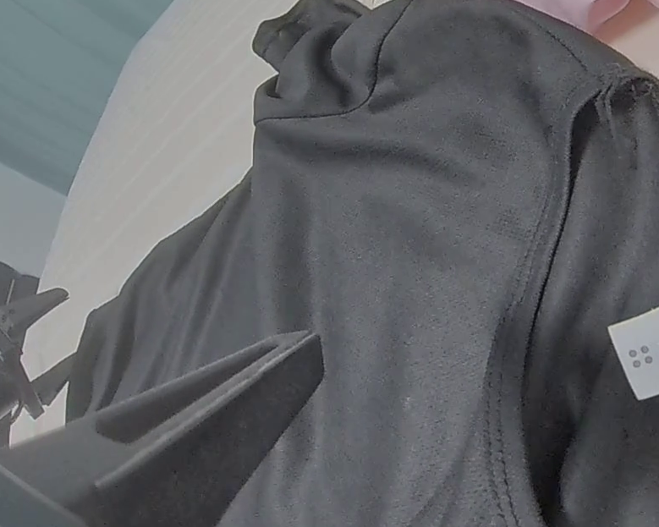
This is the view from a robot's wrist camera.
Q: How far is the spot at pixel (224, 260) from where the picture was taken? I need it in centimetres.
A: 30.0 cm
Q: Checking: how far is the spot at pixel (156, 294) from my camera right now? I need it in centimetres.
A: 36.7 cm
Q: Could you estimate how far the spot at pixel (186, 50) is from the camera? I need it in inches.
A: 26.9 in
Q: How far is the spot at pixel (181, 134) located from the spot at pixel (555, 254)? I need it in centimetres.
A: 46.6 cm
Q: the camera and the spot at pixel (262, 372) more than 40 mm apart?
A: yes
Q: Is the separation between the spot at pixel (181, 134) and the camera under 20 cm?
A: no
